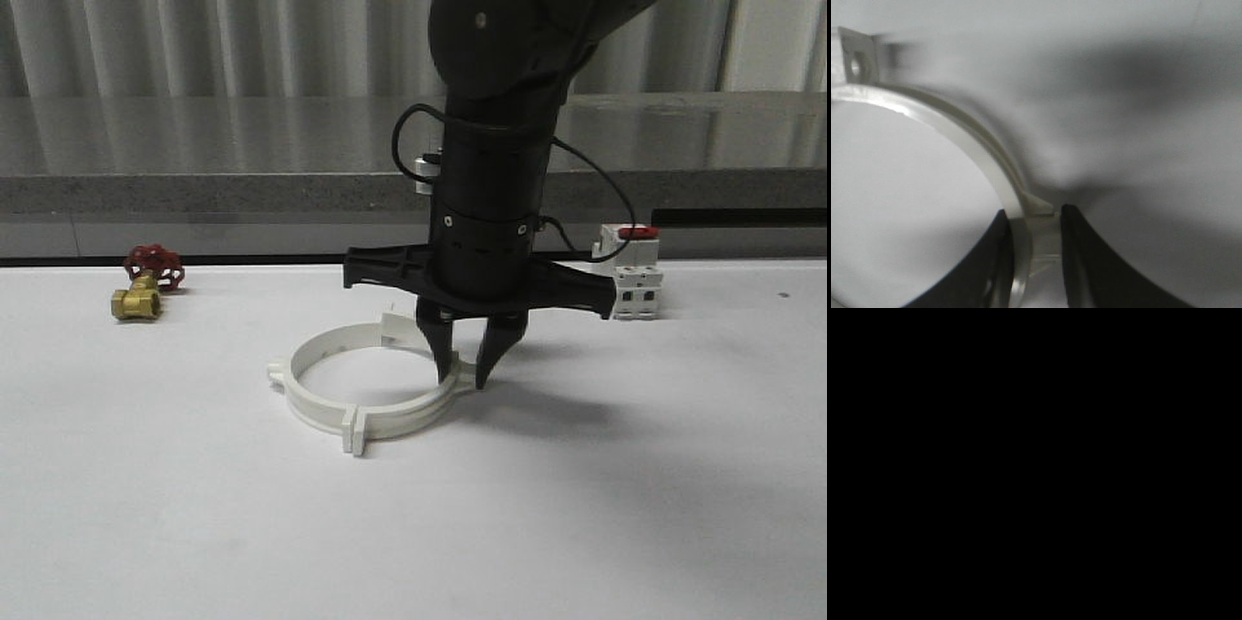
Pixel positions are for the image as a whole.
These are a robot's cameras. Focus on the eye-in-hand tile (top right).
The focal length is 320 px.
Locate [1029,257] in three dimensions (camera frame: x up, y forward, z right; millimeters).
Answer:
(-39, 111, -2)

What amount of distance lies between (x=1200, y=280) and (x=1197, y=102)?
0.07 meters

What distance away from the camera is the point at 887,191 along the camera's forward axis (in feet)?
0.45

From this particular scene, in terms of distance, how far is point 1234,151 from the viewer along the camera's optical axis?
4.84 inches

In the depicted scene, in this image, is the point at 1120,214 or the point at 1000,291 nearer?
the point at 1000,291

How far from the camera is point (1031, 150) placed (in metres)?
0.13

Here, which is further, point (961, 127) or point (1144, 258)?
point (1144, 258)

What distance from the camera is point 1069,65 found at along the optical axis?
0.12m

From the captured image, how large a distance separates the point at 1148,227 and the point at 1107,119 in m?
0.05

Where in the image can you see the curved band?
(953, 125)

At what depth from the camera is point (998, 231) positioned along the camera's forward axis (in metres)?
0.10

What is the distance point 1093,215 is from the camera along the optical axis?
0.13 meters

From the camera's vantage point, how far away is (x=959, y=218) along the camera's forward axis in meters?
0.14

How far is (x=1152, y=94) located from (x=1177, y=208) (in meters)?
0.05

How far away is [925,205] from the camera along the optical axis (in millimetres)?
136

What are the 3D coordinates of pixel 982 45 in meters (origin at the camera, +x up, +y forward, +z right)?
(0.040, 0.124, -0.020)

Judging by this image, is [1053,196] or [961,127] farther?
[1053,196]

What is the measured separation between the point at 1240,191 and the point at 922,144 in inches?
5.07
